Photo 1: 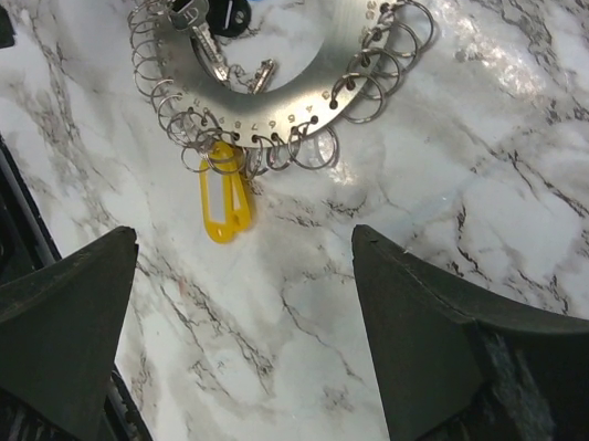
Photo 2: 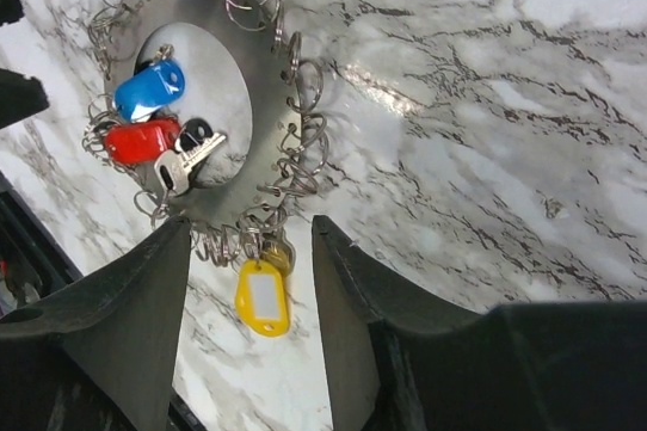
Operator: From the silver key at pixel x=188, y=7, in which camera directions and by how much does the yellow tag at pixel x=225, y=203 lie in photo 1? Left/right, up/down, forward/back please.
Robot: 0.020 metres to the right / 0.104 metres down / 0.001 metres forward
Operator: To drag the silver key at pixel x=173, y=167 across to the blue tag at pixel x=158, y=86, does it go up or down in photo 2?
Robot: up
